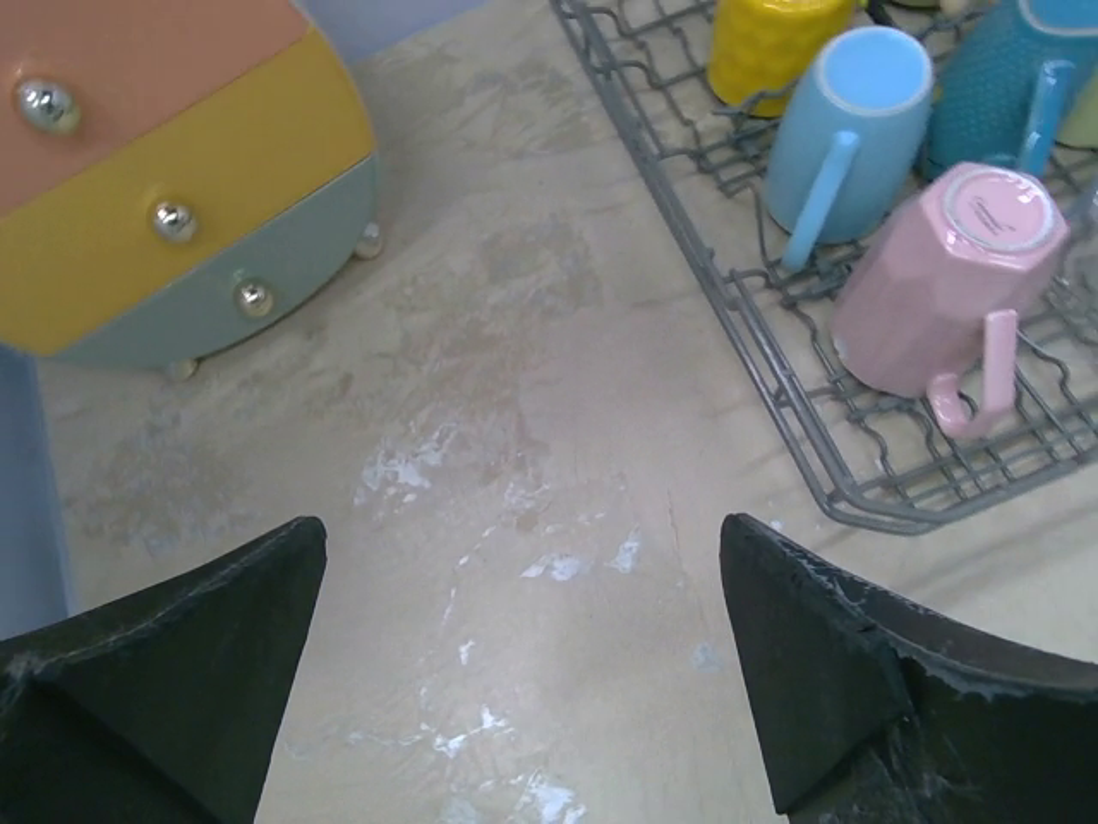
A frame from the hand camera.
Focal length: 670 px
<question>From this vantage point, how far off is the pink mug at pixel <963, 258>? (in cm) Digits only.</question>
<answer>29.2</answer>
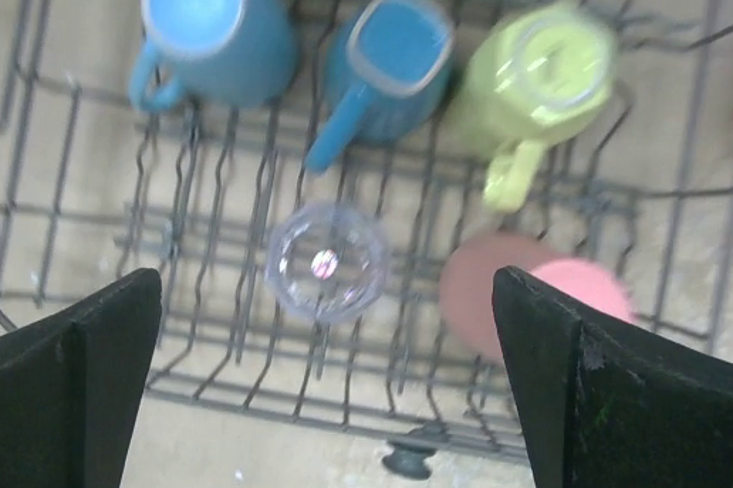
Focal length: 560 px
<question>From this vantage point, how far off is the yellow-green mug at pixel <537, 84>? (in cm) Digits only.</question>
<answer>28.3</answer>
